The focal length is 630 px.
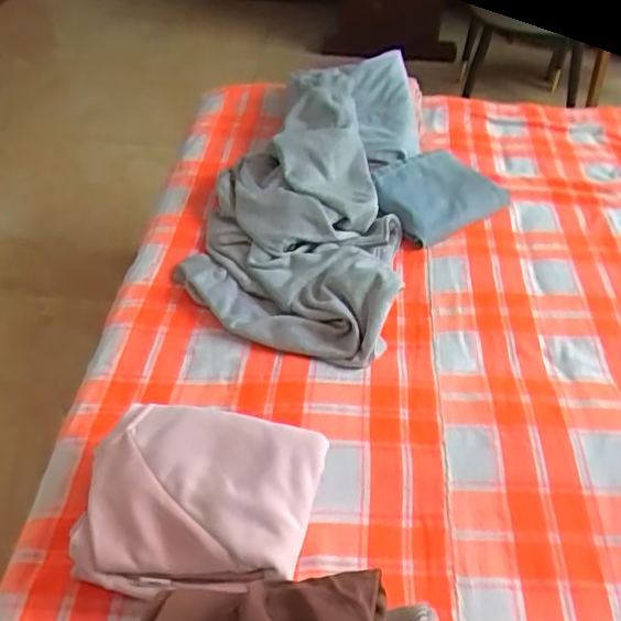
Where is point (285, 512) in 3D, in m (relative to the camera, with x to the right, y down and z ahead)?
(-0.025, 0.201, 0.624)

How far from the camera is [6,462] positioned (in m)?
1.408

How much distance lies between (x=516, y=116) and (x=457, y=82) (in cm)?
107.4

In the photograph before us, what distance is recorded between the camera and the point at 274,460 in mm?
651

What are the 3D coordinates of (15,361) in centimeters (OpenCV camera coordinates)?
(-73.7, 12.8, 157.4)

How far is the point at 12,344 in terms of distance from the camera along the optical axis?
5.246ft

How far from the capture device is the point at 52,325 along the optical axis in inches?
64.47

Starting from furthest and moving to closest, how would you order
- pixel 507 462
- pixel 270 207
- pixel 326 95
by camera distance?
pixel 326 95 → pixel 270 207 → pixel 507 462

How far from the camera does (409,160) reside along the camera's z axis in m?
1.210

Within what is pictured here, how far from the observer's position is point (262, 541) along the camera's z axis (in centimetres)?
60.8

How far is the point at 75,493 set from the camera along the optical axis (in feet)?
2.406

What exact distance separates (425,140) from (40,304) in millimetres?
1068

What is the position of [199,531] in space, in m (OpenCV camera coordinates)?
(-0.108, 0.215, 0.613)

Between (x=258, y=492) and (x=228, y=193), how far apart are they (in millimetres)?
665

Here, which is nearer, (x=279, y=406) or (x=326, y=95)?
(x=279, y=406)

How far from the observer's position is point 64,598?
657 millimetres

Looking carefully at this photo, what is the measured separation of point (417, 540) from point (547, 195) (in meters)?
0.757

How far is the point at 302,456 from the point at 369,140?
0.744 m

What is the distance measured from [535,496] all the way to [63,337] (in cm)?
129.4

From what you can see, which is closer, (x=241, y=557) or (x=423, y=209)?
(x=241, y=557)

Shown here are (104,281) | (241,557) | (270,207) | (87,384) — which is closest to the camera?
(241,557)

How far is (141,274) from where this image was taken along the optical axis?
1038 millimetres

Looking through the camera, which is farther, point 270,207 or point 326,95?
point 326,95
